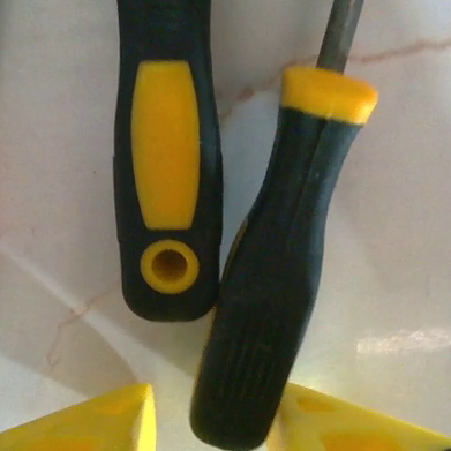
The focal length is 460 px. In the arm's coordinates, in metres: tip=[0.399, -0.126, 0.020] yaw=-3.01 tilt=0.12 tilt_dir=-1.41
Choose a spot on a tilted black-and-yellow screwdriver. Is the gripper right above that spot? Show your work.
Tilted black-and-yellow screwdriver: at (277, 250)
Where the gripper would land: (210, 406)
Error right in the image: about 0.009 m
Error up in the image: about 0.041 m
Image right, in the arm's axes = (cos(yaw), sin(yaw)) = (cos(-3.01), sin(-3.01)) = (-0.991, -0.131)
Image up, in the arm's axes = (-sin(yaw), cos(yaw)) = (0.131, -0.991)
Move = error right * image right + error up * image up = 0.009 * (-0.991, -0.131) + 0.041 * (0.131, -0.991) = (-0.004, -0.042) m
New position = tip + move = (0.399, -0.126) + (-0.004, -0.042) = (0.395, -0.168) m
Length of the move = sqrt((-0.004)^2 + (-0.042)^2) = 0.042 m
Lined up (within 0.02 m)? 0.042 >= 0.02, so no
